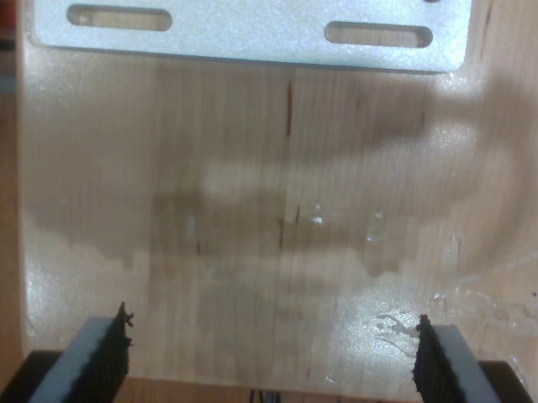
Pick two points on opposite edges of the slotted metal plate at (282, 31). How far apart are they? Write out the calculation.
Real span ≈ 13.8 cm
Opposite edges: (36, 36), (466, 36)
Apparent span = 466 - 36 = 430 px
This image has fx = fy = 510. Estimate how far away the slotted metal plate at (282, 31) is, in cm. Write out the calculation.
Distance = focal length · real span / apparent span = 510 · 13.8 / 430 = 16.4 cm
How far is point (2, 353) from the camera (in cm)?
20.0
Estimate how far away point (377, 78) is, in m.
0.17
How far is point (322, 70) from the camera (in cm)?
17.1
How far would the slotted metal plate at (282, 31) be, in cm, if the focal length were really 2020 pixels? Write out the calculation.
Distance = focal length · real span / apparent span = 2020 · 13.8 / 430 = 64.8 cm
